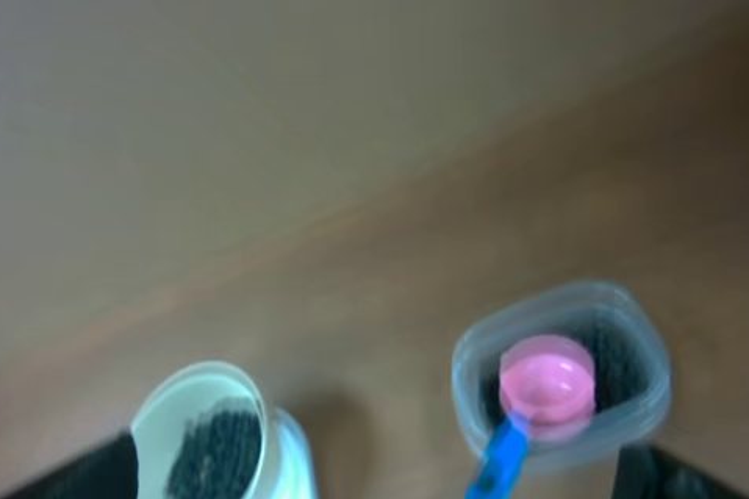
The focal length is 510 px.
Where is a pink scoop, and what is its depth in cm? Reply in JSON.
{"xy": [548, 365], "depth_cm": 42.9}
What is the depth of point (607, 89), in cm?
62.1
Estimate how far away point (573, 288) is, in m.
0.51
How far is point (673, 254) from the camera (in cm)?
48.9
